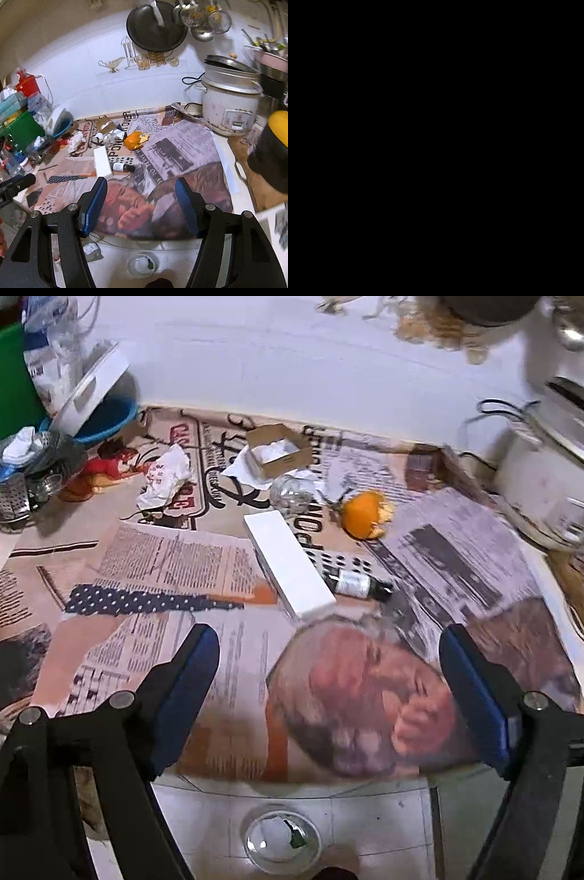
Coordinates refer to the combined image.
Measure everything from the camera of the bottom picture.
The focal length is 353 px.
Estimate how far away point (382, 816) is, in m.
0.771
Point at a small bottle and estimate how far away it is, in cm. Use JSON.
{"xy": [357, 582], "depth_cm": 38.2}
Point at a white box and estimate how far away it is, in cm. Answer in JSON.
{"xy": [289, 567], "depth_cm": 38.6}
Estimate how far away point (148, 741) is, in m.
0.062
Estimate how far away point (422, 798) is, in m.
0.827
